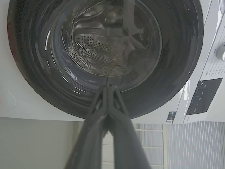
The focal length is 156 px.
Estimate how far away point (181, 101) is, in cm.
53.9
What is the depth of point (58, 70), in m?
0.485
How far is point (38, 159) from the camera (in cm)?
102.9
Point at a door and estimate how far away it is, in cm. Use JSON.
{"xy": [36, 75], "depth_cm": 46.2}
